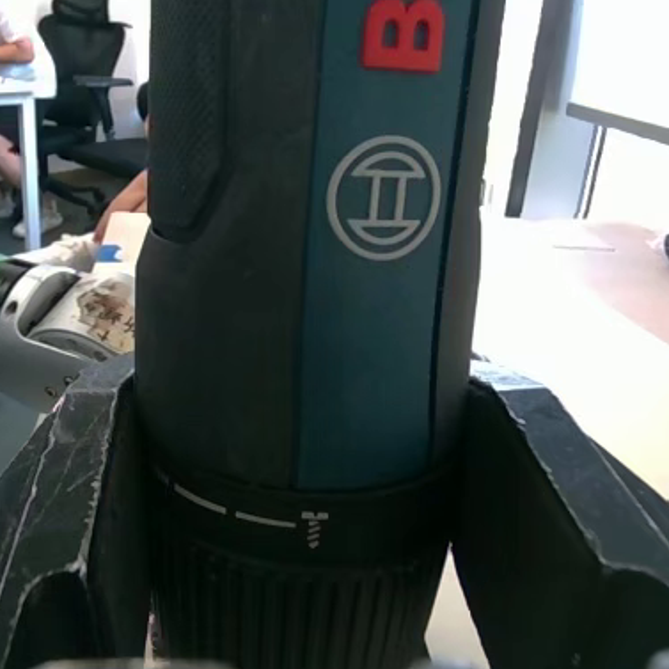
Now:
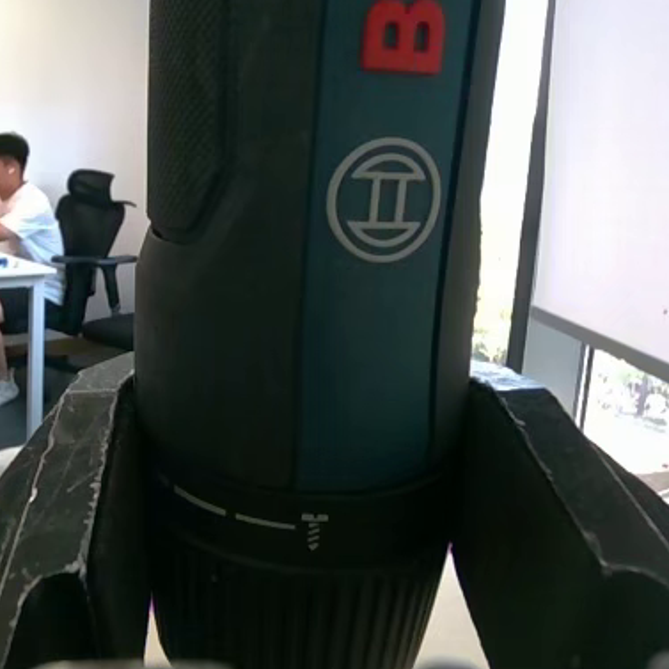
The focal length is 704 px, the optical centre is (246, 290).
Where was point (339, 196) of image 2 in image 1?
moved
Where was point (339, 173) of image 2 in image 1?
moved
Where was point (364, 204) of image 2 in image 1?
moved
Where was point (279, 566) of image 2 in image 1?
on the gripper
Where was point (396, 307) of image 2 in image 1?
on the gripper
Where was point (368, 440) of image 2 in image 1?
on the gripper
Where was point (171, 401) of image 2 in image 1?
on the gripper
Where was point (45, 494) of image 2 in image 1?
on the gripper
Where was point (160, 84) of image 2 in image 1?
on the gripper
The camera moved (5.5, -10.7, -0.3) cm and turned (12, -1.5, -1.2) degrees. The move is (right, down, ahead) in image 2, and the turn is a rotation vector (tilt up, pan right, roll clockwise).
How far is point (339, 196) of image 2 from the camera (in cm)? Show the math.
In image 1: it moved, so can't triangulate
Depth ≈ 6.4 cm
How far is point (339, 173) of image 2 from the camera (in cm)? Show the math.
In image 1: it moved, so can't triangulate
Depth ≈ 6.3 cm
